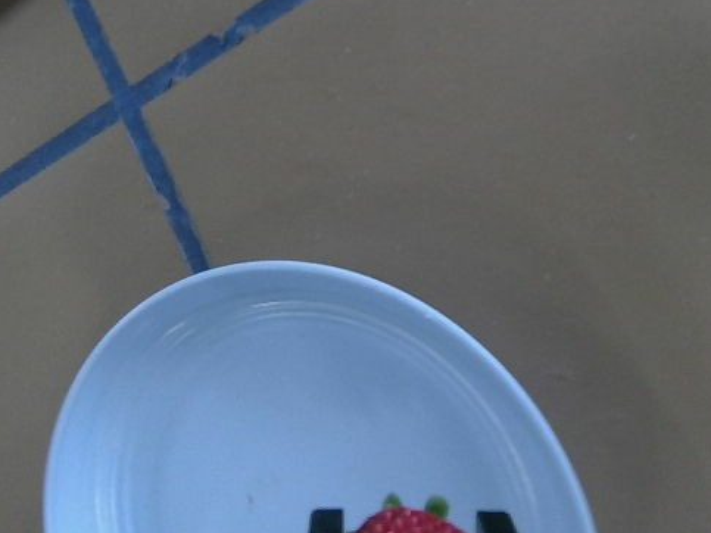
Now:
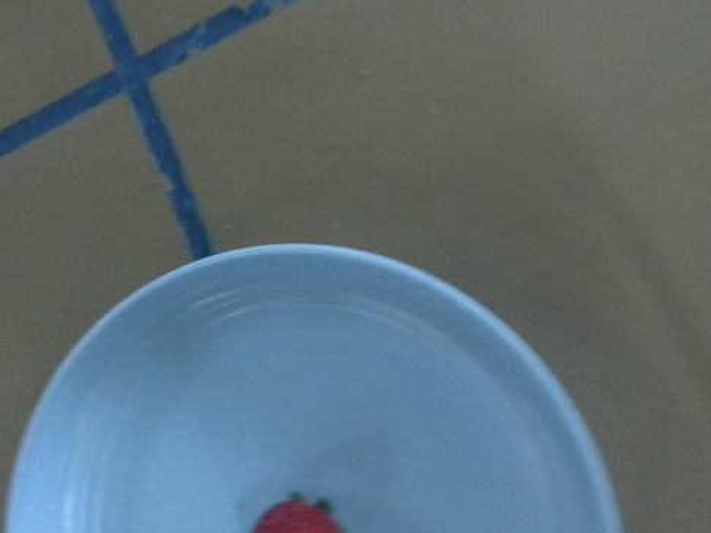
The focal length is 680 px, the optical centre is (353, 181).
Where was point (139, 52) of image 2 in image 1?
[131, 82]
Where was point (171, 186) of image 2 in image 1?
[168, 205]
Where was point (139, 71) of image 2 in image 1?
[132, 100]
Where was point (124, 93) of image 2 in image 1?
[121, 121]
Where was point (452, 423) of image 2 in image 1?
[427, 417]
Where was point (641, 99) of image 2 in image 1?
[594, 103]
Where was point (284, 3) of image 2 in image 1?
[256, 29]
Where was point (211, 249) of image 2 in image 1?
[207, 262]
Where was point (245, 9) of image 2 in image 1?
[220, 37]
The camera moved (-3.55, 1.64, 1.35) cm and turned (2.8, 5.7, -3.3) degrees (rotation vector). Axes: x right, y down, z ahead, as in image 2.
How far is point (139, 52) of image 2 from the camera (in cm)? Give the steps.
Same point in image 1: (131, 82)
Lens distortion: small
With the camera's turn undone = (131, 82) rotated by (-2.8, -5.7, 3.3) degrees = (61, 98)
Parallax in x = 61 - 139 = -78 px
Pixels from centre = 61 - 353 = -292 px
Depth = (focal length · move right - pixels from centre · move ahead) / parallax = (680 · (-3.55) - (-292) · 1.35) / (-78) = (-2414 - (-394.2)) / (-78) = -2019.8 / (-78) = 25.9 cm
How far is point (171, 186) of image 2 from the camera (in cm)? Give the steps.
Same point in image 1: (168, 205)
Lens distortion: small
With the camera's turn undone = (168, 205) rotated by (-2.8, -5.7, 3.3) degrees = (90, 227)
Parallax in x = 90 - 171 = -81 px
Pixels from centre = 90 - 353 = -263 px
Depth = (focal length · move right - pixels from centre · move ahead) / parallax = (680 · (-3.55) - (-263) · 1.35) / (-81) = (-2414 - (-355.05)) / (-81) = -2058.95 / (-81) = 25.4 cm
